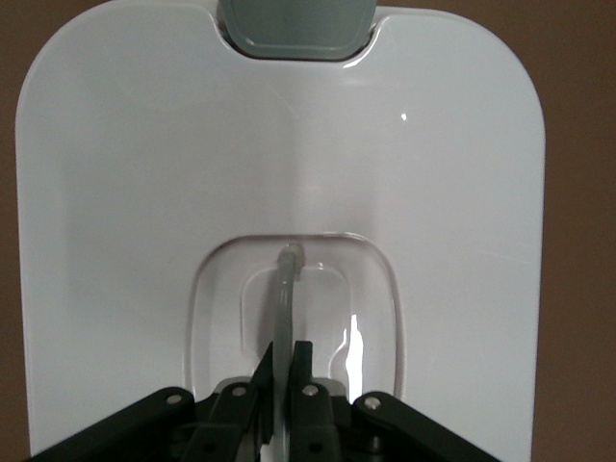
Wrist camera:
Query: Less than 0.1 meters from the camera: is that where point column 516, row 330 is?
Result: Nope
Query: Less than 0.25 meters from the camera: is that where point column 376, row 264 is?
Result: Yep
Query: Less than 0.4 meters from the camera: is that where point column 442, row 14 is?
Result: Yep
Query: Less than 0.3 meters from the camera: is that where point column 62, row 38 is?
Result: Yep
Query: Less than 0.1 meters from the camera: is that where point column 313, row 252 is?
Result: Nope
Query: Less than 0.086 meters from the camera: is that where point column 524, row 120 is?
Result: Nope
